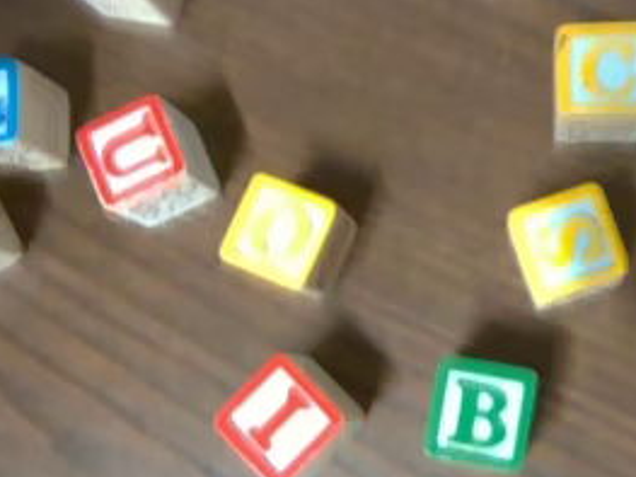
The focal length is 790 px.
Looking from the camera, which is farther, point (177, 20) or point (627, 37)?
point (177, 20)

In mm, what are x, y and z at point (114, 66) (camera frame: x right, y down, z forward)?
(-73, -63, 316)

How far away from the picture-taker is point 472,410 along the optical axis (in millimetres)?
227

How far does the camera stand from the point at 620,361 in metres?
0.25

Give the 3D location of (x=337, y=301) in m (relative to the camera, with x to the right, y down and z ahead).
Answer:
(0.008, 0.022, 0.276)

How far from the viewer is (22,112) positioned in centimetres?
28.8

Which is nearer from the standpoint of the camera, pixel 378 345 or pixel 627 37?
pixel 627 37

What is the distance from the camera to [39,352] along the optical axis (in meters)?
0.30

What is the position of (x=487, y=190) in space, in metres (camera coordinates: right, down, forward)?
(0.059, -0.017, 0.269)

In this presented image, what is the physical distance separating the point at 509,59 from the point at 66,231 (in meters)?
0.17

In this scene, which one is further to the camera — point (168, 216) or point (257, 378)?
point (168, 216)

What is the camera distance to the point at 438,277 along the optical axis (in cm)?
26.8

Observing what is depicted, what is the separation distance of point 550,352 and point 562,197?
55 mm

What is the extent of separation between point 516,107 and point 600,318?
0.08m

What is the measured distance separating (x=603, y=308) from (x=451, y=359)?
0.06 m

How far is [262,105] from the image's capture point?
29.7 cm

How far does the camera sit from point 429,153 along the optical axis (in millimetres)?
277

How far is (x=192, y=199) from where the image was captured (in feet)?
0.95

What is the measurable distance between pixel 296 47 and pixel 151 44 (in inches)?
2.17

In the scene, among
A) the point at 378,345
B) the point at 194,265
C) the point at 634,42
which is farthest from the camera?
the point at 194,265

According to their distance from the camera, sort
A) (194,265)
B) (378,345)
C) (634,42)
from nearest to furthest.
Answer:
(634,42) → (378,345) → (194,265)

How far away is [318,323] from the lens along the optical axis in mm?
276
